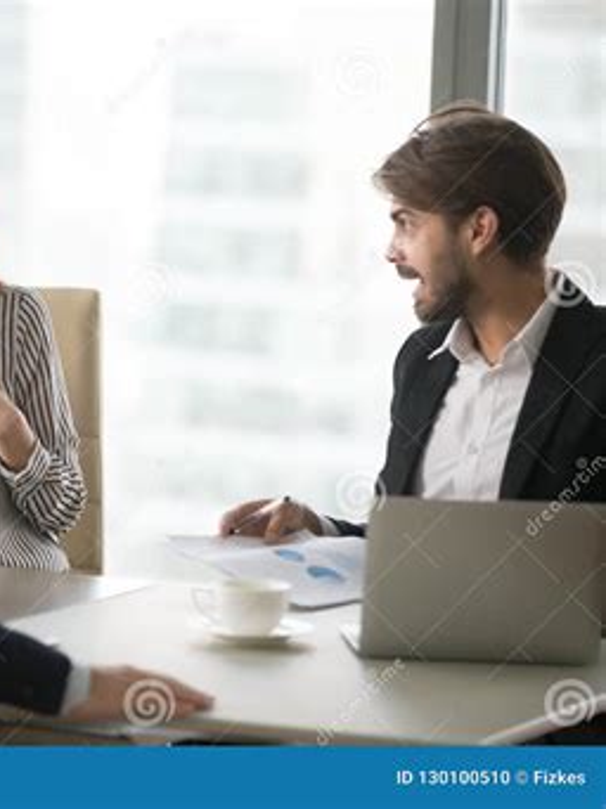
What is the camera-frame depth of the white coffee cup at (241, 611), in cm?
426.2
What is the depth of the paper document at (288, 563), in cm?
486.7
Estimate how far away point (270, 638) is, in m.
4.277
